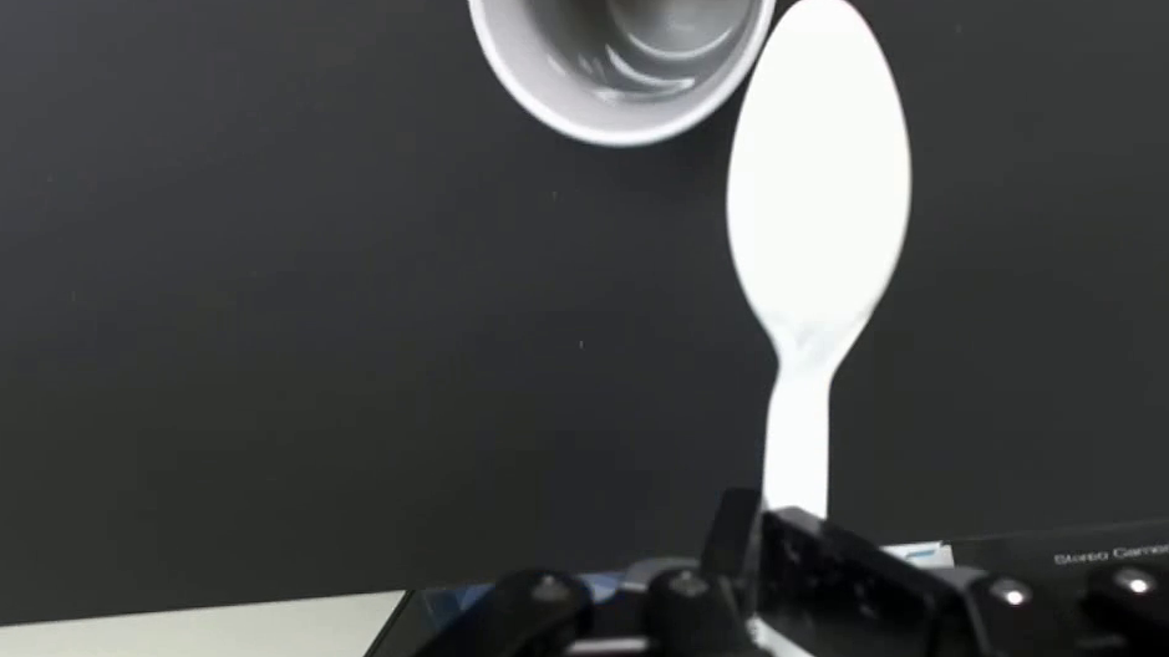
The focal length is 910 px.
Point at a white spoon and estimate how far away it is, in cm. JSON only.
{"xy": [819, 168], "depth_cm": 18.7}
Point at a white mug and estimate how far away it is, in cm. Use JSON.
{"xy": [620, 62], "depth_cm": 36.7}
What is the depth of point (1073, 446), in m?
0.408
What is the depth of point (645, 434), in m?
0.449
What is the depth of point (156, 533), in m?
0.548
